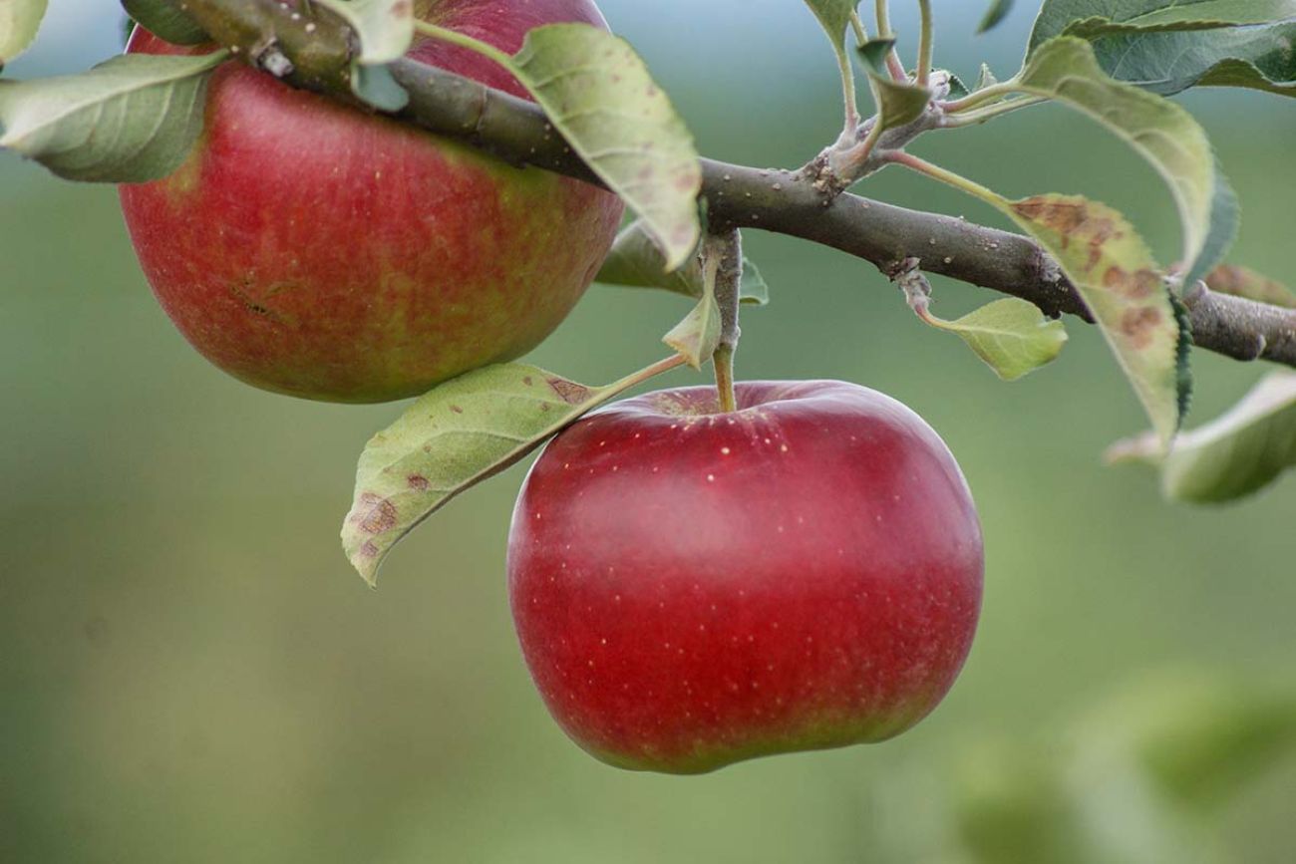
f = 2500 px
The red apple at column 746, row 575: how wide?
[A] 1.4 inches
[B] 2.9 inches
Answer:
B
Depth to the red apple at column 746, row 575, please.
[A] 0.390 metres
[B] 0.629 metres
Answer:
A
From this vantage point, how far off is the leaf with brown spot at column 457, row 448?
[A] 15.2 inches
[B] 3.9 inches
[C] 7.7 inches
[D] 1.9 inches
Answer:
A
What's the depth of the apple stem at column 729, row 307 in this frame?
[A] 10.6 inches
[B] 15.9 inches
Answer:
B
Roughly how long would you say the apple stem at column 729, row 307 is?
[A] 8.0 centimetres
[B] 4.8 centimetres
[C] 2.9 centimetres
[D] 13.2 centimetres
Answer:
C
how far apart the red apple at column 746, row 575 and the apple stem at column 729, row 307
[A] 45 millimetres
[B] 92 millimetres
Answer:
A
